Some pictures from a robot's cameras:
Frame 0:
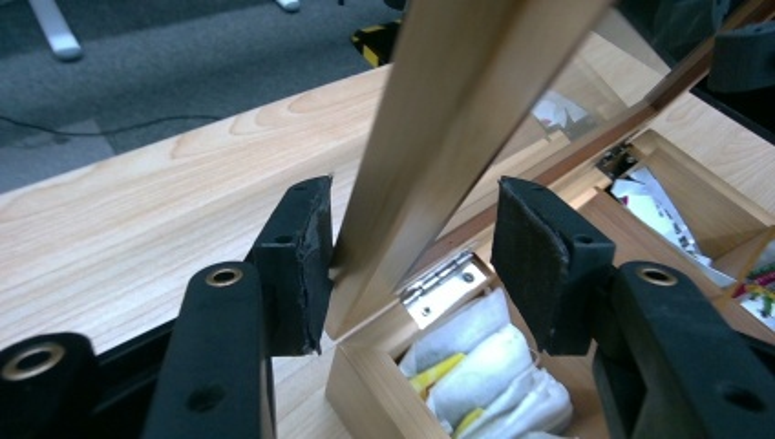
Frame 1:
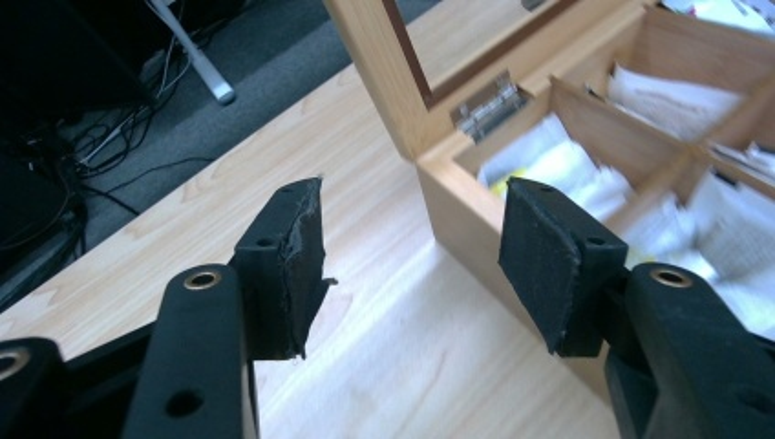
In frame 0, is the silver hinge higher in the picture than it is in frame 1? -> no
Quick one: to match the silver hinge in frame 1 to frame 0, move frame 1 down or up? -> down
